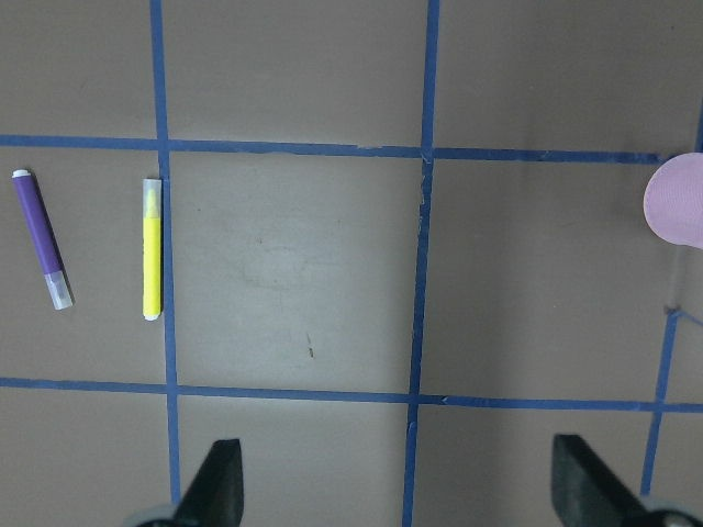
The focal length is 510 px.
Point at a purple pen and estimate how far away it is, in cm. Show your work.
Position in the image: (42, 238)
Edge pixels: (21, 169), (64, 307)
Size in the image = √((64 - 21)² + (307 - 169)²) = 145 px
Real size ≈ 13.4 cm
Distance = focal length · real size / size in the image = 510 · 13.4 / 145 = 47.1 cm
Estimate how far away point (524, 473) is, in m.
0.520
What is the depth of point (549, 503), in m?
0.526
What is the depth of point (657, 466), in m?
0.516
